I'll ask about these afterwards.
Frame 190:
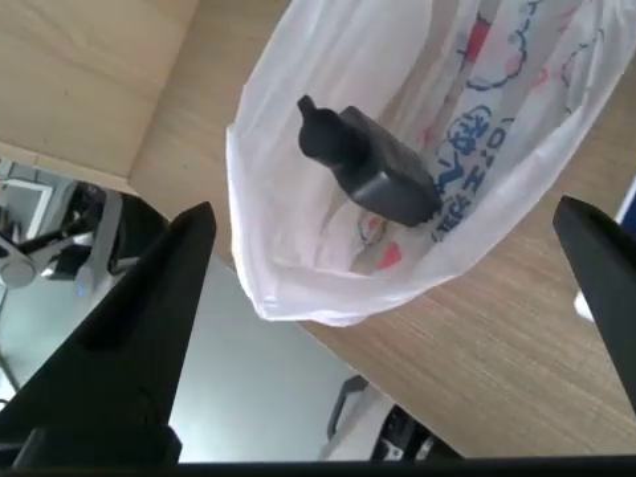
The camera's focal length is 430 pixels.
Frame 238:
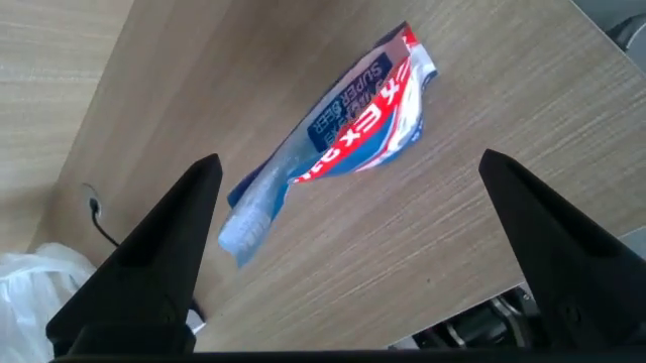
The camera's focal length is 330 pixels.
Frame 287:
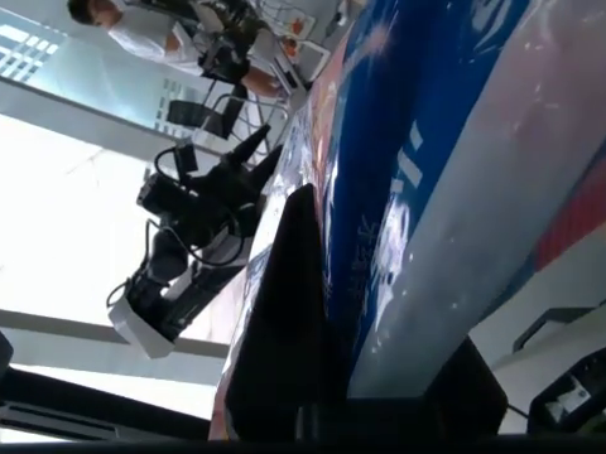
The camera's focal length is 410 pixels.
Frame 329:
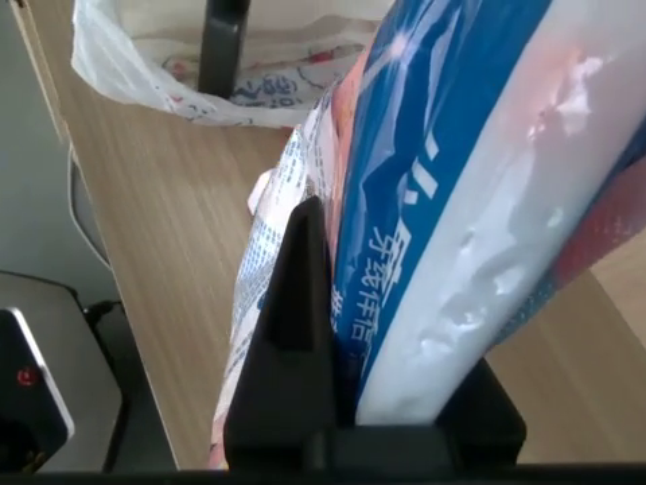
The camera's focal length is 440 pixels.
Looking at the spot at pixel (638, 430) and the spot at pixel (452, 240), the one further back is the spot at pixel (638, 430).
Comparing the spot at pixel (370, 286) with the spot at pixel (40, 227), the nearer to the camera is the spot at pixel (370, 286).
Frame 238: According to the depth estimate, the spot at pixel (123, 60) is 43.1 cm from the camera.
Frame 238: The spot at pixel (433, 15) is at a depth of 25.8 cm.
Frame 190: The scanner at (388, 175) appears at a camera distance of 26.8 cm.
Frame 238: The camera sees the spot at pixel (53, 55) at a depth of 37.9 cm.
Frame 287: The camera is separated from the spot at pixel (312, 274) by 8.1 cm.
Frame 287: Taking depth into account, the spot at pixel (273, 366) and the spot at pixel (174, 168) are 57.2 cm apart.
